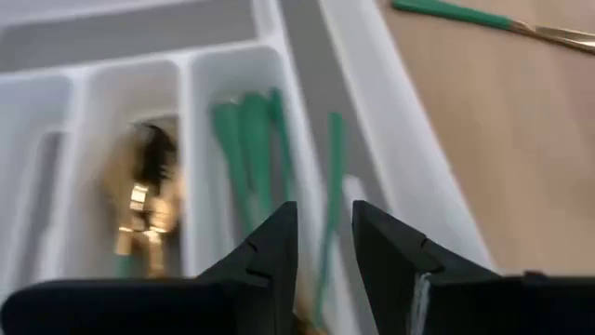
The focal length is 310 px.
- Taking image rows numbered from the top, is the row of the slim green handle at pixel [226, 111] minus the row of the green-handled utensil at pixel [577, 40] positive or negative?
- Positive
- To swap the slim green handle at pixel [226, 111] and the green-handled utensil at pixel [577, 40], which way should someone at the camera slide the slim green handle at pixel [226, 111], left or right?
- Right
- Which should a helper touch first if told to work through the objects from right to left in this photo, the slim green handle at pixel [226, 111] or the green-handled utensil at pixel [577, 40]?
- The green-handled utensil
